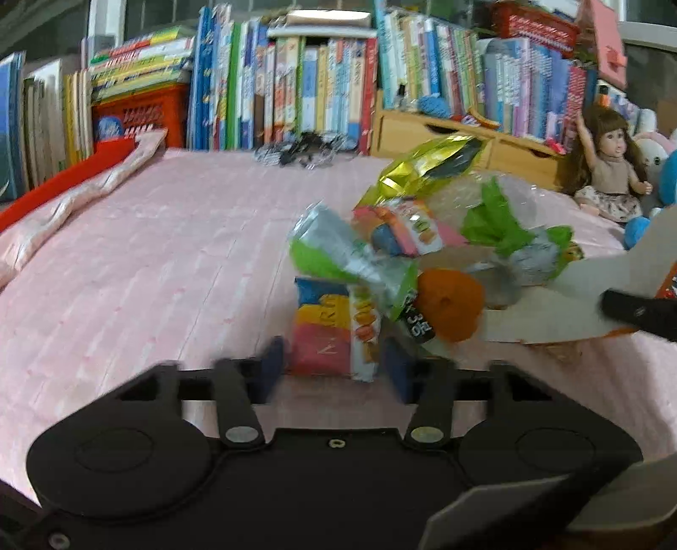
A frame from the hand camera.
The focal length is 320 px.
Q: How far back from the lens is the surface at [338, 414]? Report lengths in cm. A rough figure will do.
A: 15 cm.
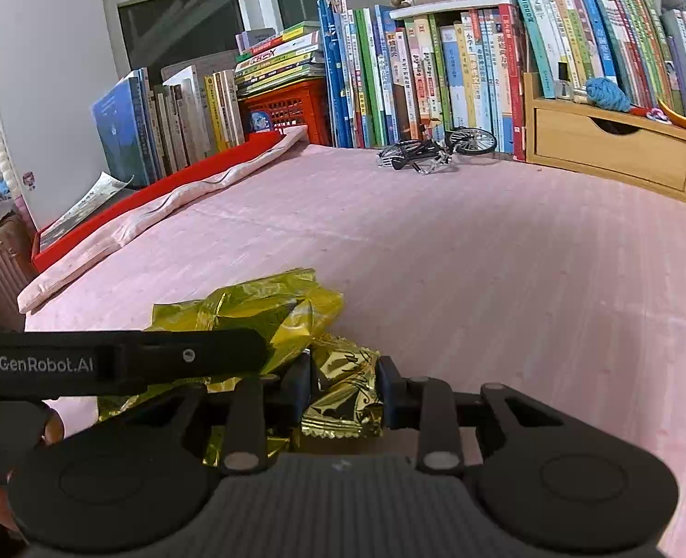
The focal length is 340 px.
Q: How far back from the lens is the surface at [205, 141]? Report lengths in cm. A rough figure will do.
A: 64 cm.
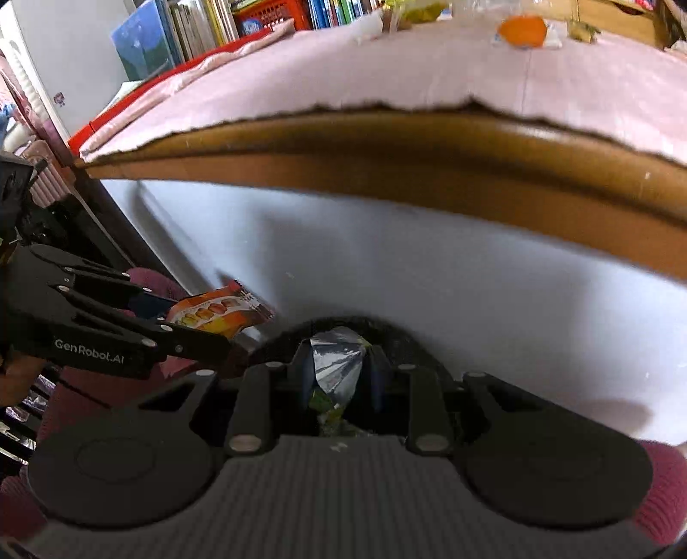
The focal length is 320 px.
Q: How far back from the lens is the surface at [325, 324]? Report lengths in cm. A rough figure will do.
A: 38 cm.
